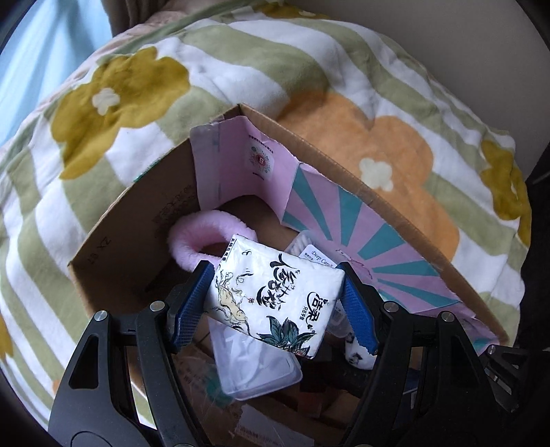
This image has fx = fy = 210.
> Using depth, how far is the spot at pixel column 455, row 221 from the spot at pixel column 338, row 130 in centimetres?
19.9 cm
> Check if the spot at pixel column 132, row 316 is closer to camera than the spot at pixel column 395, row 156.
yes
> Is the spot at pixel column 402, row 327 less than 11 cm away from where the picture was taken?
yes
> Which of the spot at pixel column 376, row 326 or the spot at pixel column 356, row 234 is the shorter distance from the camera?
the spot at pixel column 376, row 326
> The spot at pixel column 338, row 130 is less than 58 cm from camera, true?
yes
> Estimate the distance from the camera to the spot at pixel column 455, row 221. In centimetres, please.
20.8 cm
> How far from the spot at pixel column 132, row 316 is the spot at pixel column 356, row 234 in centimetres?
14.1 cm
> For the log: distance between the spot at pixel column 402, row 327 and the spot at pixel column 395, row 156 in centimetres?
24.6 cm
